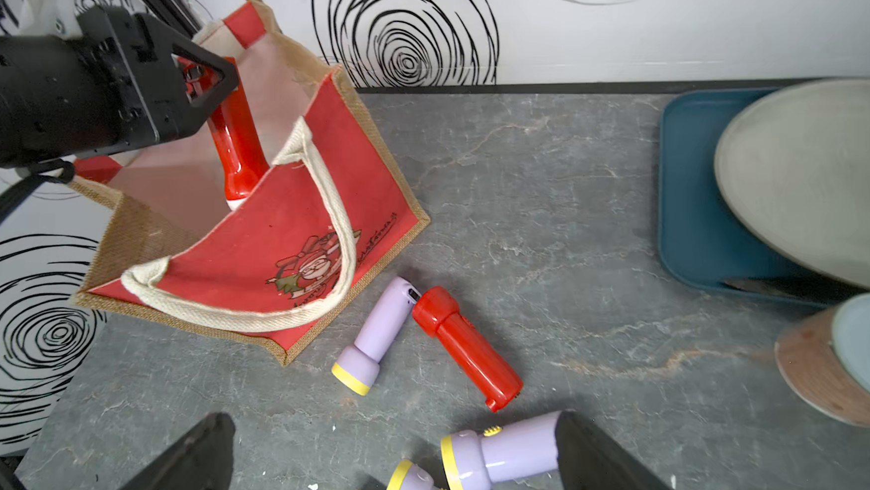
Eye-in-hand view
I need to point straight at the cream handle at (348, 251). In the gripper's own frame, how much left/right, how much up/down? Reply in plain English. The in-plane displacement from the gripper axis to the cream handle at (348, 251) amounts to 4.2 cm left and 4.4 cm down.
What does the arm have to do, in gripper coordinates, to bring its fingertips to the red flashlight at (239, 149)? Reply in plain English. Shift 13.8 cm left, 2.4 cm up and 22.5 cm forward.
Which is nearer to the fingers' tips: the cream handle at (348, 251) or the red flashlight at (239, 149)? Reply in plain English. It's the cream handle.
